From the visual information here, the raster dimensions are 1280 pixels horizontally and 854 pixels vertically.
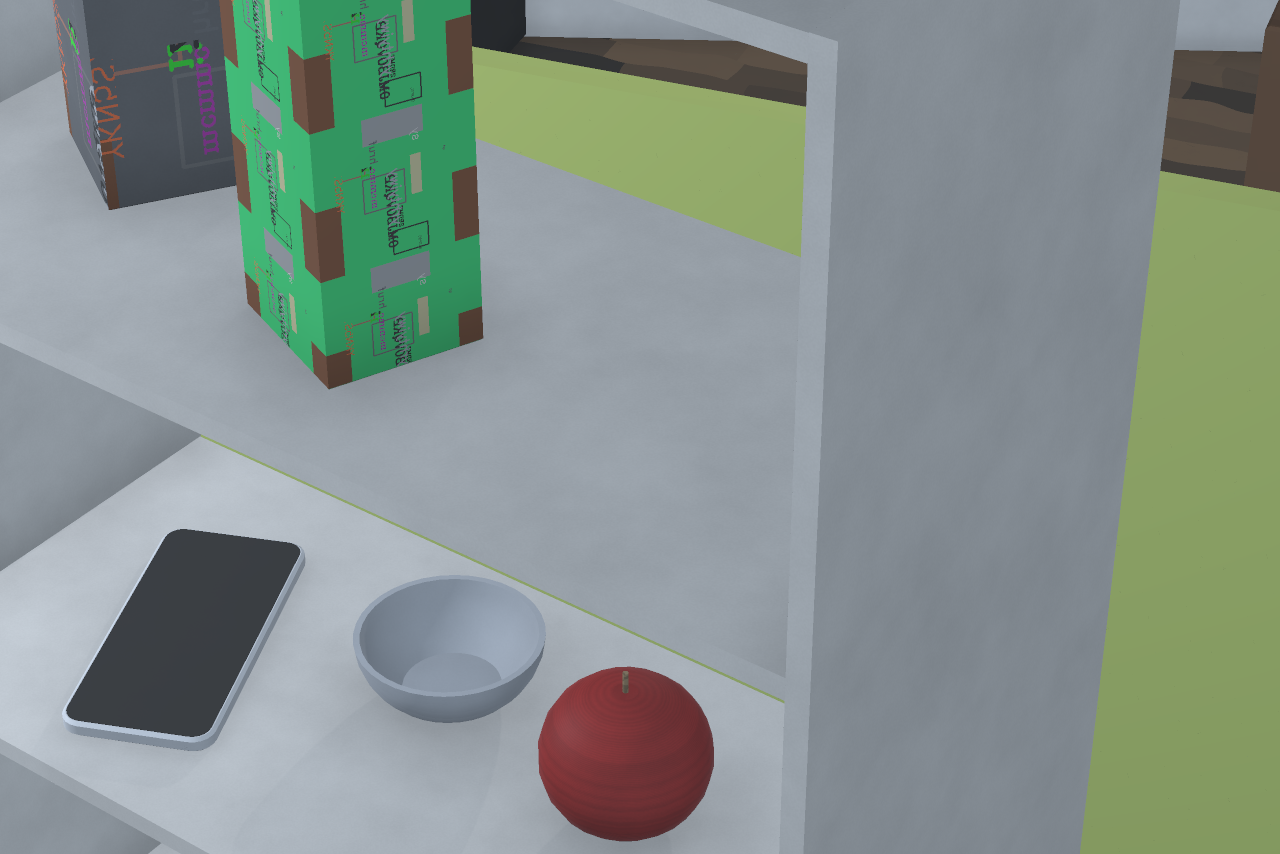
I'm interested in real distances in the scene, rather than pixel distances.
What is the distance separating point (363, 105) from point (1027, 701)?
346 mm

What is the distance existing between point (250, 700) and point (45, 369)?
193mm

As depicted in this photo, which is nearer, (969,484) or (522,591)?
(969,484)

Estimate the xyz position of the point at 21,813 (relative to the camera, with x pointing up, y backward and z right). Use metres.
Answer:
(-0.197, -1.461, -0.315)

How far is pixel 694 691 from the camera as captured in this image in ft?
4.297

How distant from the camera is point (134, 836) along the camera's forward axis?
154.9 cm

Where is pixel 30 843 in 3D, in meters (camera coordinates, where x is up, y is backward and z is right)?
(-0.214, -1.476, -0.314)

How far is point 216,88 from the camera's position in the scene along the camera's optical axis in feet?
3.890

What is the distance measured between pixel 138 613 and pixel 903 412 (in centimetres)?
53.2

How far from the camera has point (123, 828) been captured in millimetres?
1538

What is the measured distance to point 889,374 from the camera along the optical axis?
2.987 ft

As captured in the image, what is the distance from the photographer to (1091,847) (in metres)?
1.832

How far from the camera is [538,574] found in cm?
100.0

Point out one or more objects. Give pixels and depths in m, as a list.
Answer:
- phone [185, 640]: 1.327 m

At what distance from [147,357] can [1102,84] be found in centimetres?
38.3

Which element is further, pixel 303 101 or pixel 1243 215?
pixel 1243 215

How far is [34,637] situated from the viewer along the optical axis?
134.2 cm

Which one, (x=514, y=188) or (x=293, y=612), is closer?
(x=514, y=188)
